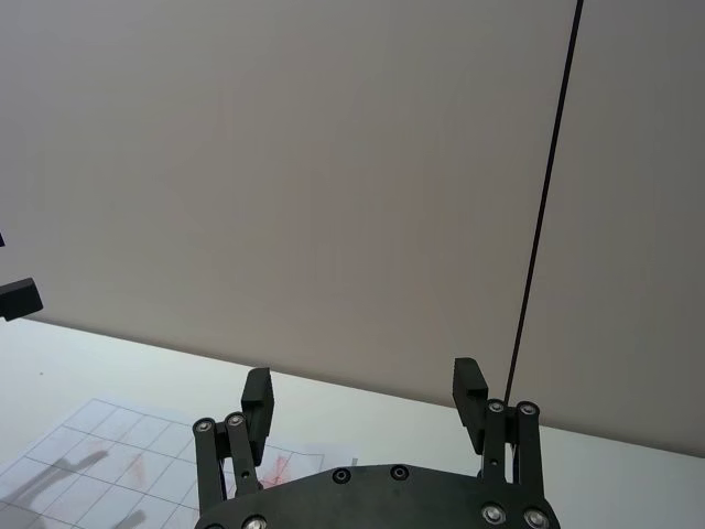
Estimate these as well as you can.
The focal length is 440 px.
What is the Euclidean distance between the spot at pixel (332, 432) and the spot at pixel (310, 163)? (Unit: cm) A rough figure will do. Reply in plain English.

About 26 centimetres.

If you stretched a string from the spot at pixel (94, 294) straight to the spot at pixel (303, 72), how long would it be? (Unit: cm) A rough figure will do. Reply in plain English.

Close to 40 centimetres.

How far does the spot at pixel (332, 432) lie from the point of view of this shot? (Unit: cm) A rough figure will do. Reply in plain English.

That's 42 centimetres.

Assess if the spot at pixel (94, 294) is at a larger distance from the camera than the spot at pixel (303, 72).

Yes.

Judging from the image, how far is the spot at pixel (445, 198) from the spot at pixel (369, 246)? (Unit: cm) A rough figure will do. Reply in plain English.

I'd say 9 centimetres.

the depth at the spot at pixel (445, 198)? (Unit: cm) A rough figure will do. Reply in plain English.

Depth: 38 centimetres.

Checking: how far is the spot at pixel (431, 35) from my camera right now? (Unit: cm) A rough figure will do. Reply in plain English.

Approximately 33 centimetres.

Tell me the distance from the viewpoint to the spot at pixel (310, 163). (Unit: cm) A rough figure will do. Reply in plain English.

Roughly 40 centimetres from the viewpoint.

